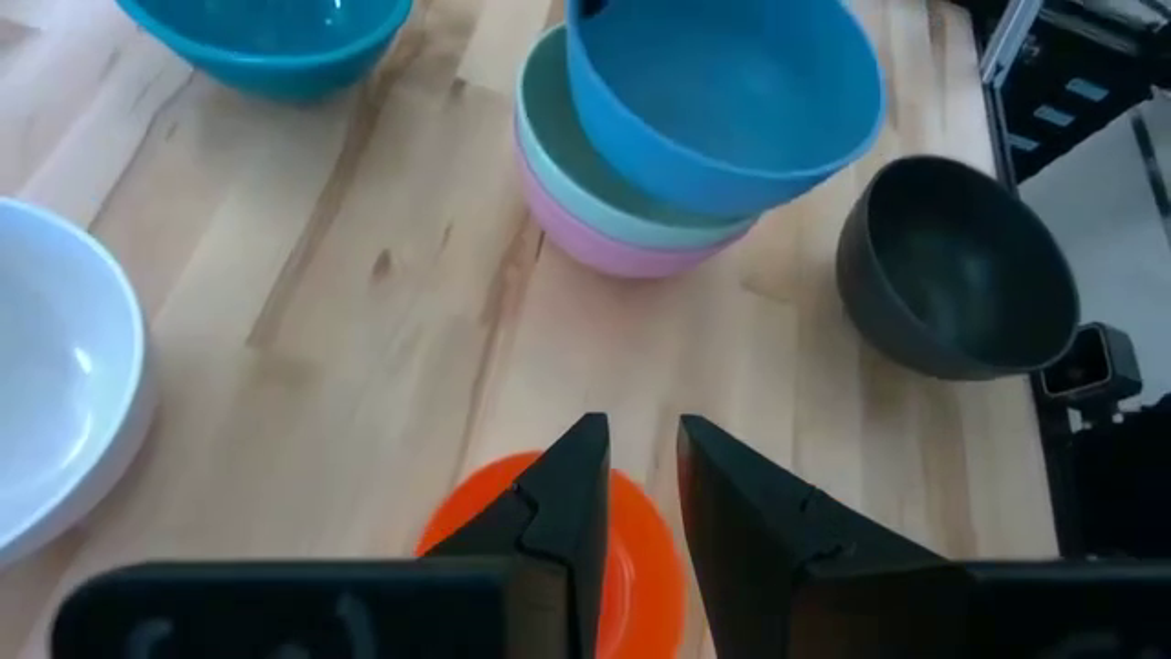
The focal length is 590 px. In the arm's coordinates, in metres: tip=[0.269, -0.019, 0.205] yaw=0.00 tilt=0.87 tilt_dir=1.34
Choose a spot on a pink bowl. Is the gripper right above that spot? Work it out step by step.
Pink bowl: pixel (630, 251)
Going straight down, the gripper lands at: (501, 571)
Offset right in the image: about 0.044 m
Offset up in the image: about 0.143 m
Image right, in the arm's axes = (cos(yaw), sin(yaw)) = (cos(0.00), sin(0.00)) = (1.000, 0.000)
Image up, in the arm's axes = (-sin(yaw), cos(yaw)) = (0.000, 1.000)
Move = offset right * image right + offset up * image up = 0.044 * (1.000, 0.000) + 0.143 * (0.000, 1.000) = (0.044, 0.143) m
Goal = tip + move = (0.269, -0.019) + (0.044, 0.143) = (0.313, 0.124) m
Distance to move = sqrt(0.044^2 + 0.143^2) = 0.150 m
Lined up (within 0.02 m)? 0.150 >= 0.02, so no
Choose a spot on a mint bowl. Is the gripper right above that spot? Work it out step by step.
Mint bowl: pixel (604, 180)
Going straight down, the gripper lands at: (501, 571)
Offset right in the image: about 0.025 m
Offset up in the image: about 0.165 m
Image right, in the arm's axes = (cos(yaw), sin(yaw)) = (cos(0.00), sin(0.00)) = (1.000, 0.000)
Image up, in the arm's axes = (-sin(yaw), cos(yaw)) = (0.000, 1.000)
Move = offset right * image right + offset up * image up = 0.025 * (1.000, 0.000) + 0.165 * (0.000, 1.000) = (0.025, 0.165) m
Goal = tip + move = (0.269, -0.019) + (0.025, 0.165) = (0.294, 0.146) m
Distance to move = sqrt(0.025^2 + 0.165^2) = 0.167 m
Lined up (within 0.02 m)? 0.167 >= 0.02, so no
